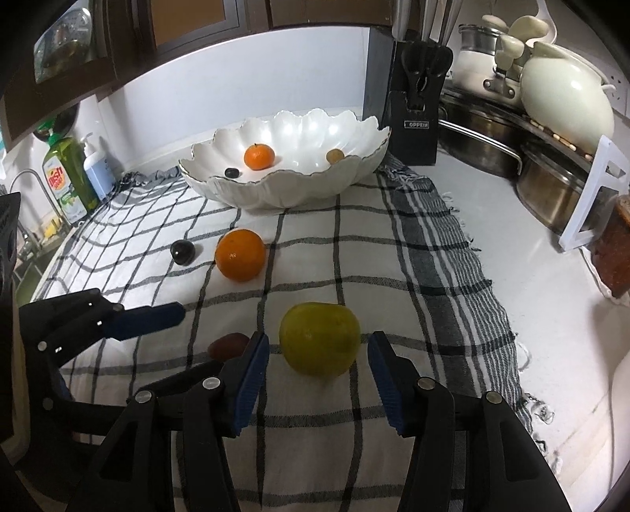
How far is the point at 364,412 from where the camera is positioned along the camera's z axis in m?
0.13

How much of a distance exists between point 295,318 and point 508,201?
1.156 feet

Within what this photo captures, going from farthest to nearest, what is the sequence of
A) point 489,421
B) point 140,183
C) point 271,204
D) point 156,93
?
1. point 140,183
2. point 156,93
3. point 271,204
4. point 489,421

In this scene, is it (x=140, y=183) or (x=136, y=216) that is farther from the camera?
(x=140, y=183)

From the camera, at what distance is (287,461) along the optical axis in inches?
4.35

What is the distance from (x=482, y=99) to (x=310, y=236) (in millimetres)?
356

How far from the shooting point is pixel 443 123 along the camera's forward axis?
0.980 feet

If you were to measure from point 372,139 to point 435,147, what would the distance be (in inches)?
4.44

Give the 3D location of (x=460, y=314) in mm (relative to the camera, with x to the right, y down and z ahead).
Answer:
(112, 34, 165)

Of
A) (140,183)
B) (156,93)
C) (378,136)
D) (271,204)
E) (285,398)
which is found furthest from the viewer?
(140,183)

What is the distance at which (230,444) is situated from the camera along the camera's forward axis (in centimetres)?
11.7

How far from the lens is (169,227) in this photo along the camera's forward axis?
28.0cm

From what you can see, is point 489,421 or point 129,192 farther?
point 129,192

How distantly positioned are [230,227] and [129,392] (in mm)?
203

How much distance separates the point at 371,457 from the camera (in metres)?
0.11

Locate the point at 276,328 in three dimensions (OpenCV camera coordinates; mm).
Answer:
(-31, 42, 173)

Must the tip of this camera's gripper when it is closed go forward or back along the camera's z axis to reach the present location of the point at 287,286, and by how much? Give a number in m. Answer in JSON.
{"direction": "forward", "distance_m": 0.069}

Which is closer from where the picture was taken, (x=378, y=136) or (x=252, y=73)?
(x=378, y=136)

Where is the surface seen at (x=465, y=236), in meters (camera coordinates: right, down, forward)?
(0.153, -0.035, 0.218)

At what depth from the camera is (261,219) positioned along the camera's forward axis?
26.5 cm

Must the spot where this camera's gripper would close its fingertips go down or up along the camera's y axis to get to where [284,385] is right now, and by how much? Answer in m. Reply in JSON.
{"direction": "down", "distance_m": 0.038}

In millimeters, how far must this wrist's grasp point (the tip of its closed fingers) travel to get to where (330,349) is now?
10

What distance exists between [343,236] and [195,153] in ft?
0.84

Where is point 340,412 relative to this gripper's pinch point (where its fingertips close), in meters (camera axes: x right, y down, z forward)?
(0.012, 0.049, 0.000)

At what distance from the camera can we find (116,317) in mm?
106

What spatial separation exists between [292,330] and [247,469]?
0.10m

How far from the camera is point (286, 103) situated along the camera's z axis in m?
0.40
